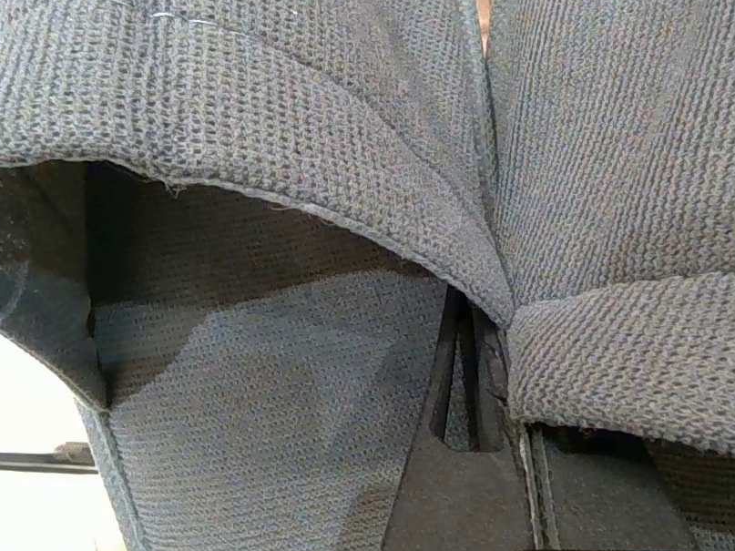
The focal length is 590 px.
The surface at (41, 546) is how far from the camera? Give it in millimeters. 393 mm.
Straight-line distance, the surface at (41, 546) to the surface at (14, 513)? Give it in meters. 0.028 m.
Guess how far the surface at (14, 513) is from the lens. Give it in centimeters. 39.9 cm.
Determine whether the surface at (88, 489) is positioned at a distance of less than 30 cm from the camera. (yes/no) No.
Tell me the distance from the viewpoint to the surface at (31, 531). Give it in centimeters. 39.5 cm.
